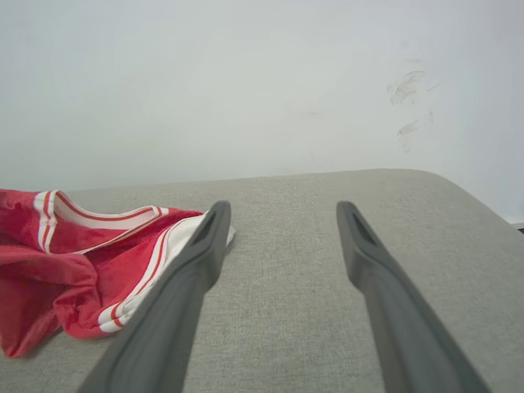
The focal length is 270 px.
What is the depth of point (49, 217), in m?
0.255
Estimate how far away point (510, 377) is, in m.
0.178
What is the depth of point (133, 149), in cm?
58.5
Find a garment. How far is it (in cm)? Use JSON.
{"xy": [48, 265], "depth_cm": 20.7}
